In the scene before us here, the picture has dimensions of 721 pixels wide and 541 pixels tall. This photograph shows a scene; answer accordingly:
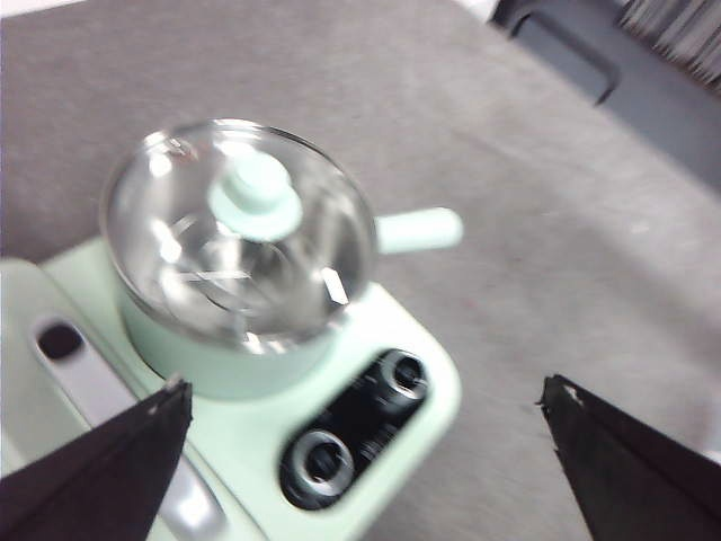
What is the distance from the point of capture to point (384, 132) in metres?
0.60

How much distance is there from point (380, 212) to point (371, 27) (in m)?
0.32

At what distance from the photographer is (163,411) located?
108 mm

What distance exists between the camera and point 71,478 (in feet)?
0.27

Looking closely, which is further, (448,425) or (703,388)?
(703,388)

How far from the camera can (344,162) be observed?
0.55 metres

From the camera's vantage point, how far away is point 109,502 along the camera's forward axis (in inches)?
3.58

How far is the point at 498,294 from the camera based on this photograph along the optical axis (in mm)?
520

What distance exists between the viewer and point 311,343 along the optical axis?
280 millimetres

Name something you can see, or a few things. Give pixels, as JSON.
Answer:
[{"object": "round clear glass lid", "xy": [238, 231]}, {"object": "small mint-green cylindrical steamer pot", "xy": [242, 306]}]

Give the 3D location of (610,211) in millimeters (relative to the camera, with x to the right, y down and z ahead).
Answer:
(303, -75, 647)

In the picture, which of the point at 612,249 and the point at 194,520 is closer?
the point at 194,520

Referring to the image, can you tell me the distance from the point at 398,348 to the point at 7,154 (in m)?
0.37

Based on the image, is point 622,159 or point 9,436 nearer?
point 9,436

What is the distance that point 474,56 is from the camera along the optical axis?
2.448 feet

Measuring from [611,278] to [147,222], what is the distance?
0.49m

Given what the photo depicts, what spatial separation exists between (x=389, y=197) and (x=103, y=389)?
35.8 centimetres

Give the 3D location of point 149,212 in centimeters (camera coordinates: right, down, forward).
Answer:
(-12.5, -3.3, 29.3)
